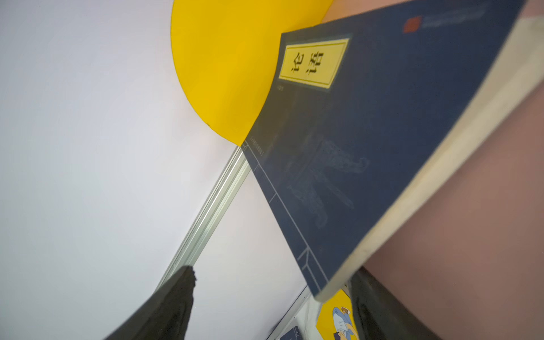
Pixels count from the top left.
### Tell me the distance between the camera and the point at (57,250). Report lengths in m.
About 0.275 meters.

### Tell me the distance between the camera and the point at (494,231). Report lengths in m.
About 0.075 meters.

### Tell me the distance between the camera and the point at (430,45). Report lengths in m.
About 0.074 meters.

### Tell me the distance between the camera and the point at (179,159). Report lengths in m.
About 0.291 meters.

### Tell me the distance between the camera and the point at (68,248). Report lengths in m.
About 0.280 meters.

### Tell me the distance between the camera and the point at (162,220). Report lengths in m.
About 0.318 meters.

